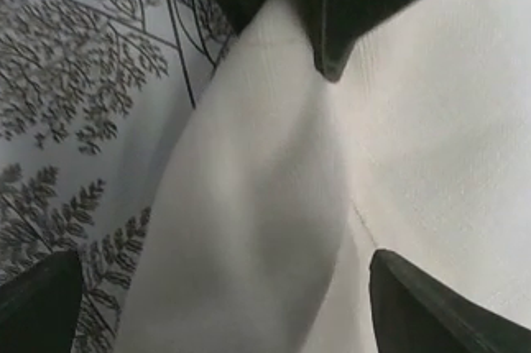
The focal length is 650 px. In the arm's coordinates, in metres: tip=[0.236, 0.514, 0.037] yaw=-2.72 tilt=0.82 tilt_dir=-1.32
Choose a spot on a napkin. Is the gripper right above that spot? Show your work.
Napkin: pixel (245, 325)
Spot straight below the gripper: (222, 264)
Gap right in the picture ≈ 0.006 m
Gap up in the picture ≈ -0.015 m
Picture right, in the arm's axes = (cos(yaw), sin(yaw)) = (cos(-2.72), sin(-2.72)) = (-0.912, -0.409)
Picture up, in the arm's axes = (-sin(yaw), cos(yaw)) = (0.409, -0.912)
Move = gap right * picture right + gap up * picture up = 0.006 * (-0.912, -0.409) + (-0.015) * (0.409, -0.912) = (-0.012, 0.011) m
Target = tip + move = (0.236, 0.514) + (-0.012, 0.011) = (0.224, 0.525) m
Length of the move = sqrt((-0.012)^2 + 0.011^2) = 0.016 m
Lined up (within 0.02 m)? 0.016 < 0.02, so yes
